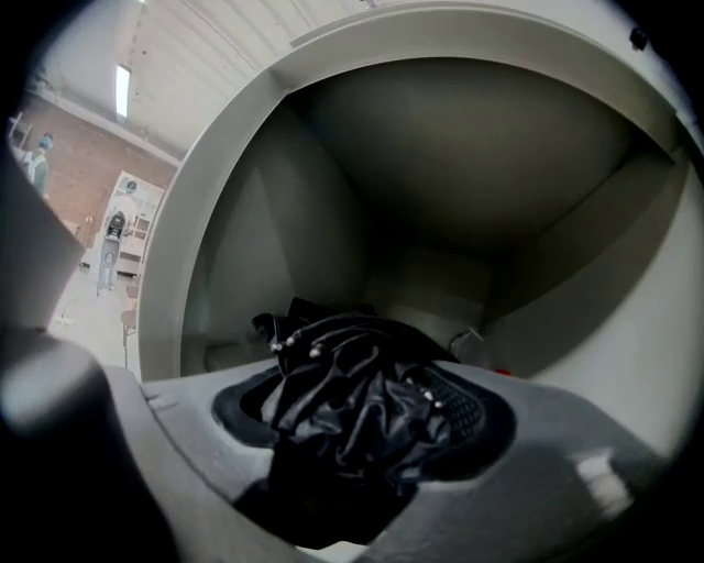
From the viewpoint of this photo, pixel (473, 189) is 13.6 centimetres away.
From the lens, the umbrella at (342, 375) is about 8.3 centimetres away.
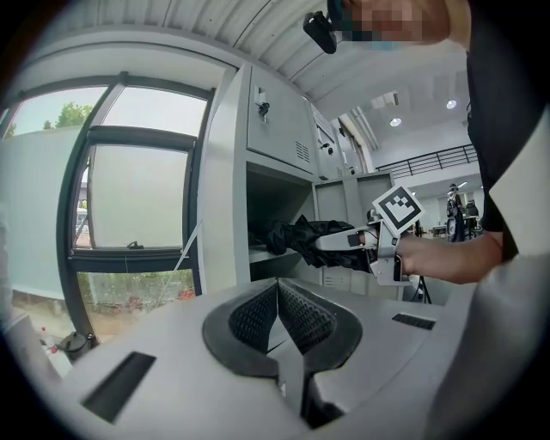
From the viewpoint of this photo, the umbrella at (297, 237) is 28.1 centimetres away.
From the lens, pixel (355, 112) is about 275.2 centimetres away.
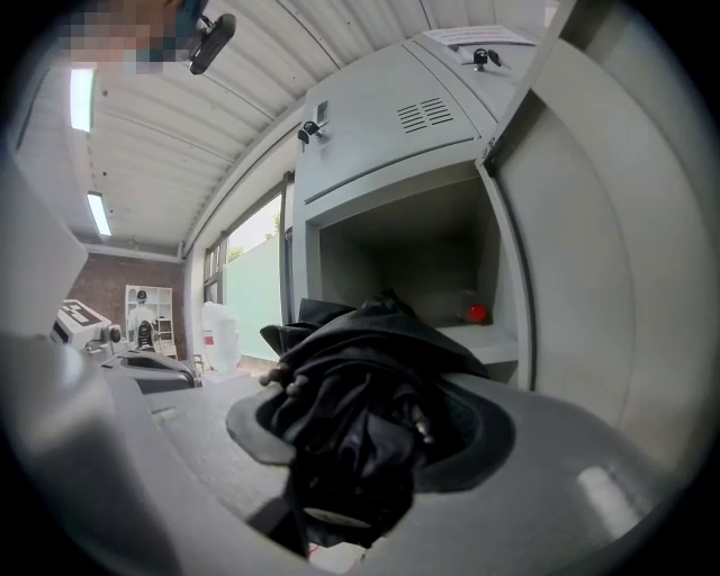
From the viewpoint of this photo, pixel (352, 205) is 22.0 centimetres away.
From the lens, pixel (215, 263) is about 253.3 centimetres away.
